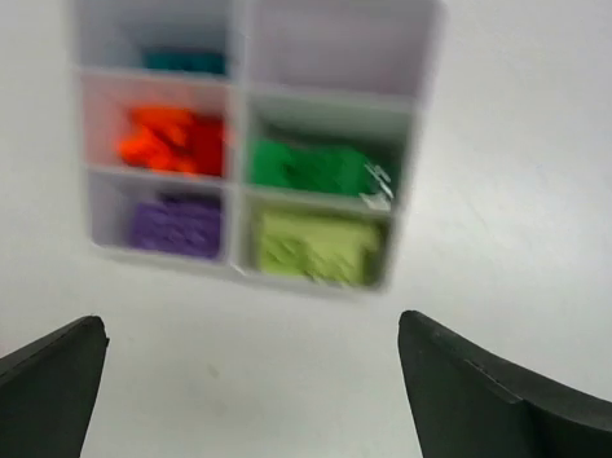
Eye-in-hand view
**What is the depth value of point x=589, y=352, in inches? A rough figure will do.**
Somewhere near 14 inches.

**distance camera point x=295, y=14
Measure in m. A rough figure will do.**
0.28 meters, roughly.

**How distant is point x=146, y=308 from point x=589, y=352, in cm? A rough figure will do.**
The distance is about 31 centimeters.

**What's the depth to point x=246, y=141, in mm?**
280 millimeters or so.

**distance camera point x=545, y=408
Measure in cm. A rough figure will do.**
I'd say 8 centimeters.

